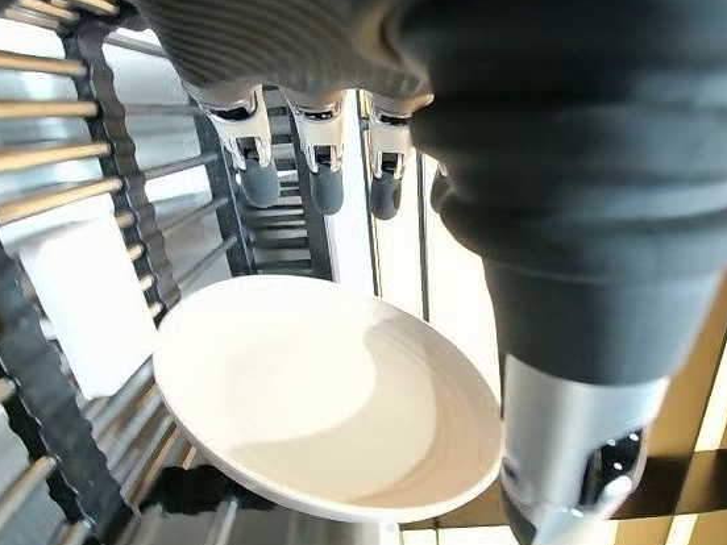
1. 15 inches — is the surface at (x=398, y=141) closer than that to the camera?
Yes.
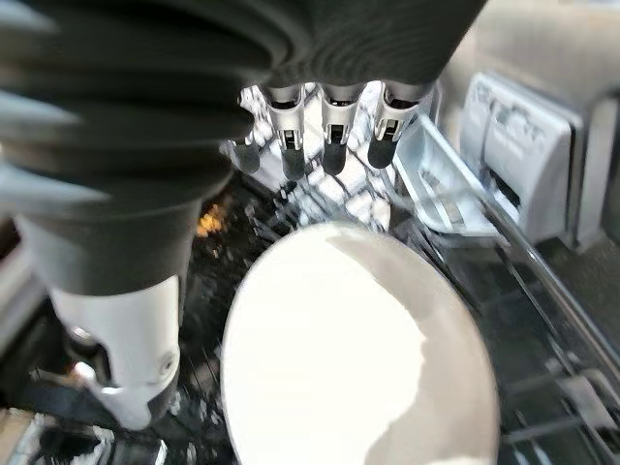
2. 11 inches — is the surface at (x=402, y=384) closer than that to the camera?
Yes.
